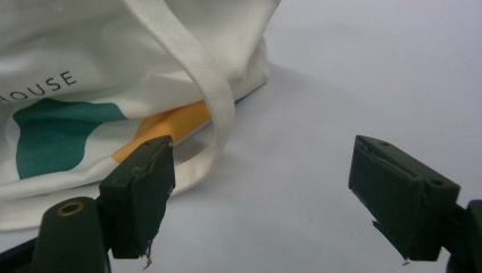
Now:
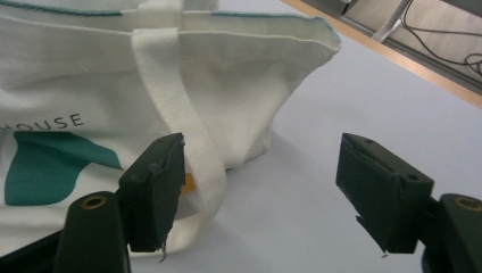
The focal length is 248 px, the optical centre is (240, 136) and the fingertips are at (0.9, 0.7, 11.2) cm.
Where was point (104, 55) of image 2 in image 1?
out of view
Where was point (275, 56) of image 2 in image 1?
out of view
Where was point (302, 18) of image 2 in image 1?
out of view
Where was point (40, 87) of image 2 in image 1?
[21, 48]
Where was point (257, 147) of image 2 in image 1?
[256, 74]
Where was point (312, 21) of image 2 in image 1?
out of view
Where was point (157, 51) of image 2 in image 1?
out of view
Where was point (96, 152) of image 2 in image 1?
[96, 110]
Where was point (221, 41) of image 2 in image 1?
out of view
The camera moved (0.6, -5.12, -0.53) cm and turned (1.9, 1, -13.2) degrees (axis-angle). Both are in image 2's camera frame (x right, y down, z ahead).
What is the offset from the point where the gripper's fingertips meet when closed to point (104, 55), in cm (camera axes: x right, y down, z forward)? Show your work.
In image 1: out of view, so can't triangulate
Depth by eye ≈ 15.1 cm
Right of the camera = (x − centre x) × depth / focal length = (104 − 240) × 15.1 / 248 = -8.3 cm
Down from the camera = (y − centre y) × depth / focal length = (55 − 136) × 15.1 / 248 = -4.9 cm
Offset = (right, down, depth) − fingertips = (-8.3, -4.9, 15.1) − (0.9, 0.7, 11.2) = (-9.2, -5.6, 3.9) cm
Between the fingers? no
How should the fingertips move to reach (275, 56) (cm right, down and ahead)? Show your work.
In image 1: out of view, so can't triangulate
Depth by eye ≈ 16.5 cm
Right of the camera = (x − centre x) × depth / focal length = (275 − 240) × 16.5 / 248 = 2.3 cm
Down from the camera = (y − centre y) × depth / focal length = (56 − 136) × 16.5 / 248 = -5.3 cm
Offset = (right, down, depth) − fingertips = (2.3, -5.3, 16.5) − (0.9, 0.7, 11.2) = (1.4, -6.0, 5.3) cm
Between the fingers? no
